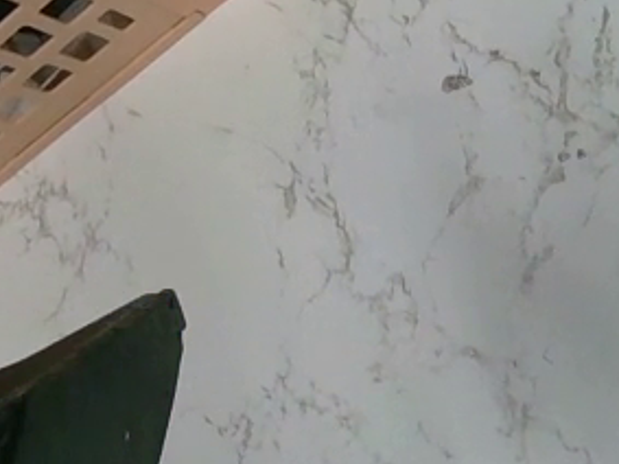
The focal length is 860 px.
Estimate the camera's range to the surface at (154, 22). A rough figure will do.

~13 inches

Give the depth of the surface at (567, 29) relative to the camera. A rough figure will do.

~10 inches

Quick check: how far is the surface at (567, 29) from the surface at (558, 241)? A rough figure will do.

~3 inches

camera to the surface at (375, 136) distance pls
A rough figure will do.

~12 inches

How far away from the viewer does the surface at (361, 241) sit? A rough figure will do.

~12 inches

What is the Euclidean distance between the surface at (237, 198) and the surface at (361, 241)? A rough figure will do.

~2 inches

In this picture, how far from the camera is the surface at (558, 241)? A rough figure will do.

~10 inches

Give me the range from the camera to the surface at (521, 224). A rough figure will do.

~10 inches

